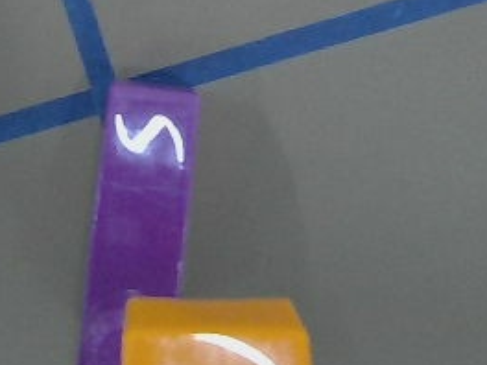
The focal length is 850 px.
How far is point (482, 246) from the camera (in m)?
0.310
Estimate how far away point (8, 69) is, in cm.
31.0
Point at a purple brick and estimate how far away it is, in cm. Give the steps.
Location: (152, 122)
Endpoints: (93, 230), (185, 241)
Size in the image = sqrt((185 - 93)^2 + (241 - 230)^2) = 93 px
Physical size: about 3.0 cm
Depth = focal length * physical size / size in the image = 850 * 3.0 / 93 = 27.4 cm
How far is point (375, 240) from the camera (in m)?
0.311
